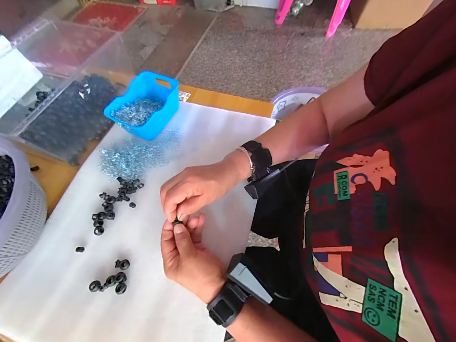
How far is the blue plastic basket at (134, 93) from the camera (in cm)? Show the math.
Edges: (168, 76), (127, 131)
Physical size ≈ 15.7 cm
Size in pixels = √((168 − 127)² + (131 − 76)²) = 69 px
Focal length ≈ 190 px
Distance = focal length × physical size ÷ size in pixels = 190 × 15.7 ÷ 69 = 43.2 cm
